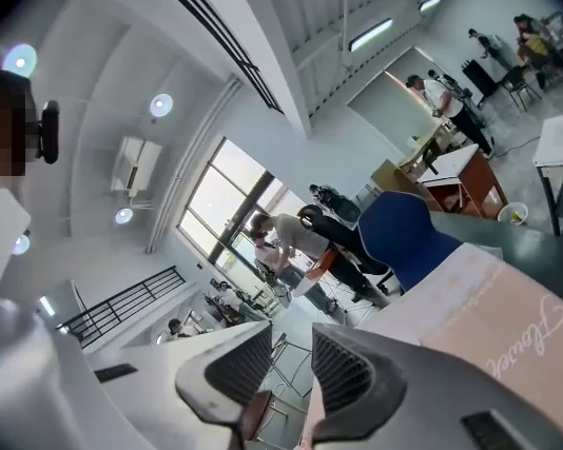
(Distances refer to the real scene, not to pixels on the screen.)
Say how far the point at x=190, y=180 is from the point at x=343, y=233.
roughly 4.66 metres

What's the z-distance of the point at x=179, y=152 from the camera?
roughly 3.93 metres

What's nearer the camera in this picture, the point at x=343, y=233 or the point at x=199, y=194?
the point at x=343, y=233

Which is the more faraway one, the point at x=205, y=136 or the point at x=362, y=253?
the point at x=205, y=136

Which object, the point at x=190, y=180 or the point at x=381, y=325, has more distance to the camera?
the point at x=190, y=180

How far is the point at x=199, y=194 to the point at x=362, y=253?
roughly 4.96 metres

